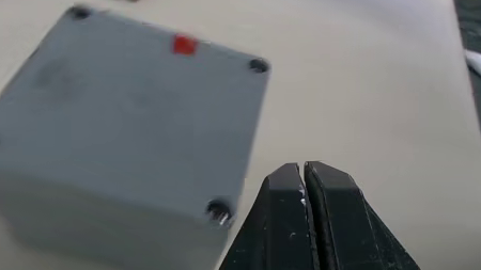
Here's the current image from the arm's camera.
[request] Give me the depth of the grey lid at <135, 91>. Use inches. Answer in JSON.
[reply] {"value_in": 5.0}
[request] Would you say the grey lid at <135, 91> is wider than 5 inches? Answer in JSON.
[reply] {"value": false}
